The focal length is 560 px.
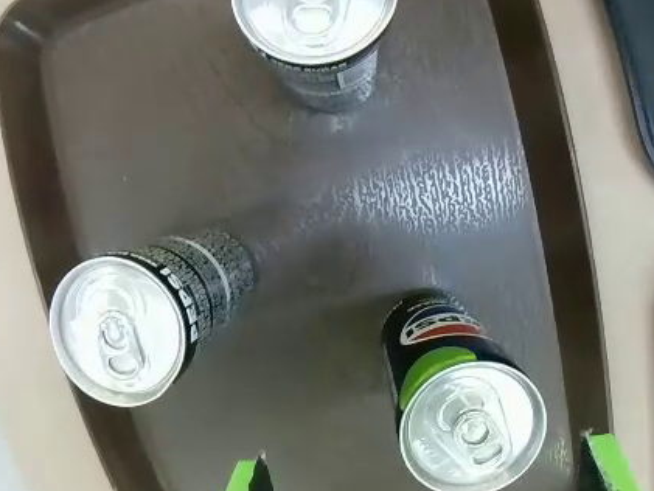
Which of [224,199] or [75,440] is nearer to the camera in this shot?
[224,199]

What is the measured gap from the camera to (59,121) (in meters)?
0.29

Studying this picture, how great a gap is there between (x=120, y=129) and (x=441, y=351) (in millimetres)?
208

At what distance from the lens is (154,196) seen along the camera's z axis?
29.5cm

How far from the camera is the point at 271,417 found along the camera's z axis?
1.010ft

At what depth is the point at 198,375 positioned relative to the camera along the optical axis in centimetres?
30.7

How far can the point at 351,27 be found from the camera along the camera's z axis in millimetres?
165

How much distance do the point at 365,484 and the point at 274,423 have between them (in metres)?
0.07

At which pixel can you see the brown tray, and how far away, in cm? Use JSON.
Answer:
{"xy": [87, 115], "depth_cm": 29.1}

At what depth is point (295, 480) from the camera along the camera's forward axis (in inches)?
12.31

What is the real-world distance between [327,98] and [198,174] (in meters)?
0.09

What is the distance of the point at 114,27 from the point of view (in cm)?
28.4

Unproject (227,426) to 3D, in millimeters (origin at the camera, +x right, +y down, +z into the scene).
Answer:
(-59, 103, 310)

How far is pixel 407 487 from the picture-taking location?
1.015ft

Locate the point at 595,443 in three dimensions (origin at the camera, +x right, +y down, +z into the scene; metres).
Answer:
(0.060, 0.044, 0.112)

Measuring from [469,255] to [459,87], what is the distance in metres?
0.09

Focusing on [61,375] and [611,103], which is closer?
[611,103]

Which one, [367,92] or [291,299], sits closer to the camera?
[367,92]
